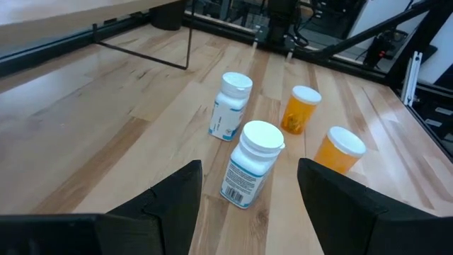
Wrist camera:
<question>Working rightmost-first in the camera view, which should be grasped before the other, the white cap near <345, 140> or the white bottle near <255, 153>?</question>
<answer>The white cap.</answer>
<question>Imagine arms parked at each side of the frame. Which arm, left or right, would need to stretch less to reach the white cap near <345, 140>?</question>
<answer>Right.</answer>
